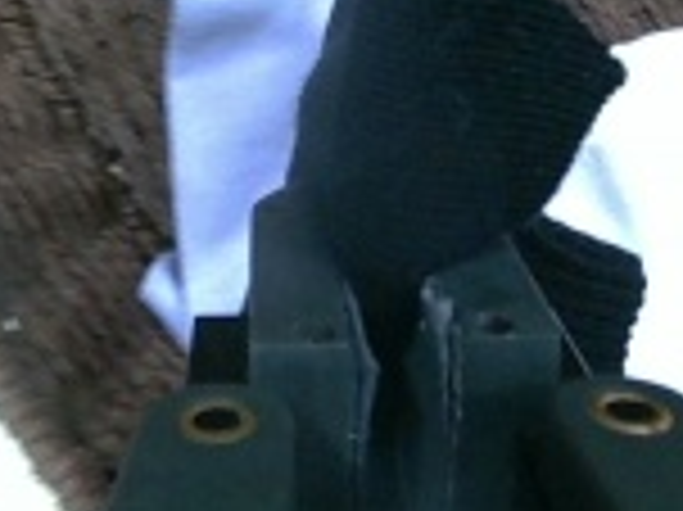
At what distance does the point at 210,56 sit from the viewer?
0.741 feet

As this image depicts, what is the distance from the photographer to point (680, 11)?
0.819 ft

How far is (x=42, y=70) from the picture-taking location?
0.861 feet

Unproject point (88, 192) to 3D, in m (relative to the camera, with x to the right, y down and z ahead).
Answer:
(-0.065, -0.016, 0.246)

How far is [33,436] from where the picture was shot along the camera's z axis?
16.2 centimetres

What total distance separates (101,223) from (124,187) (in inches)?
1.23

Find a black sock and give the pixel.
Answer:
[436, 88]

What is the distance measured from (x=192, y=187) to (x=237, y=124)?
19 mm

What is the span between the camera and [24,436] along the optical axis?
16.2 cm

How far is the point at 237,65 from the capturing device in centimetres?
22.8

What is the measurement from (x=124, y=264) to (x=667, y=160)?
13.6 centimetres

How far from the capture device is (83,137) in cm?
26.5

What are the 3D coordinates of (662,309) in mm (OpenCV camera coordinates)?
(80, 13, 254)

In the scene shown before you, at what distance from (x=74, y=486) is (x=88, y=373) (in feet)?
0.097

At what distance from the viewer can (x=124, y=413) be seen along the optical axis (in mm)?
193
